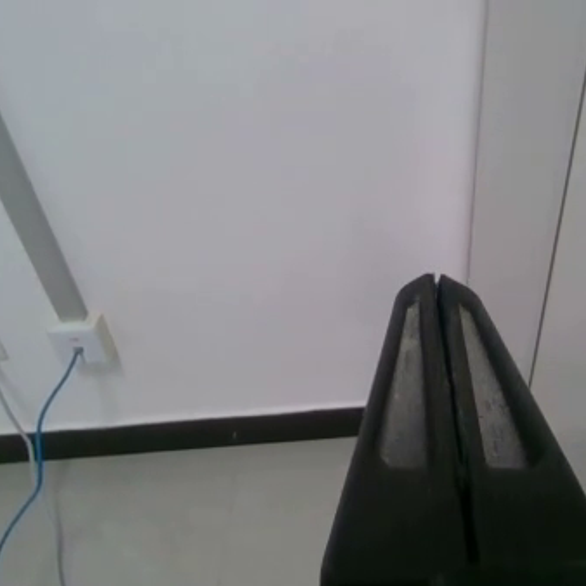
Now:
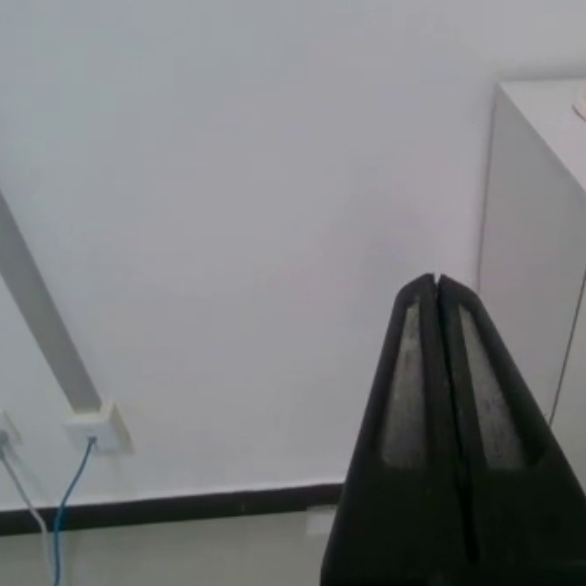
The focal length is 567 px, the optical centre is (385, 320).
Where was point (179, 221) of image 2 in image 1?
[165, 101]
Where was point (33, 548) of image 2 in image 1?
[20, 479]
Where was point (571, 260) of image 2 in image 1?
[566, 71]
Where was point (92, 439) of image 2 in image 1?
[78, 350]
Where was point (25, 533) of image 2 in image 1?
[12, 462]
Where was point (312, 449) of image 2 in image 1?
[307, 370]
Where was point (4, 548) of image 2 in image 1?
out of view
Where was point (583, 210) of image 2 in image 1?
[578, 1]
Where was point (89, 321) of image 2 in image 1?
[74, 216]
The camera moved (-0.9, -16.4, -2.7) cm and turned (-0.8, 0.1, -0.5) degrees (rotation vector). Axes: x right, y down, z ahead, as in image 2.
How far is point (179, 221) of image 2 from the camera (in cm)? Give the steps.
Match in image 1: (165, 101)
Lens distortion: small
Corrected for the turn = (165, 101) rotated by (0.8, -0.1, 0.5) degrees = (165, 90)
Disparity in y = 90 - 221 = -131 px
Pixels from centre = 90 - 320 = -230 px
Depth = (focal length * move down - pixels from centre * move ahead) / disparity = (567 * (-16.4) - (-230) * (-2.7)) / (-131) = (-9298.8 - 621) / (-131) = -9919.8 / (-131) = 75.7 cm
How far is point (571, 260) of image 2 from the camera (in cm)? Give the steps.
Match in image 1: (566, 71)
Lens distortion: small
Corrected for the turn = (566, 71) rotated by (0.8, -0.1, 0.5) degrees = (568, 63)
Disparity in y = 63 - 260 = -197 px
Pixels from centre = 63 - 320 = -257 px
Depth = (focal length * move down - pixels from centre * move ahead) / disparity = (567 * (-16.4) - (-257) * (-2.7)) / (-197) = (-9298.8 - 693.9) / (-197) = -9992.7 / (-197) = 50.7 cm
